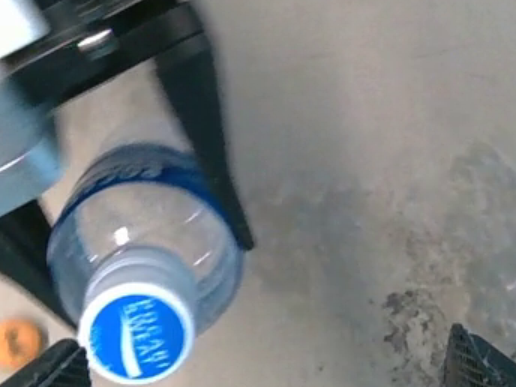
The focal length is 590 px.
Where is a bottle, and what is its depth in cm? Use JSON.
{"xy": [146, 260], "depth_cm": 16.3}
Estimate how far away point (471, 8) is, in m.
0.592
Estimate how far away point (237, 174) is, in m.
0.448
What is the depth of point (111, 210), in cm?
18.4
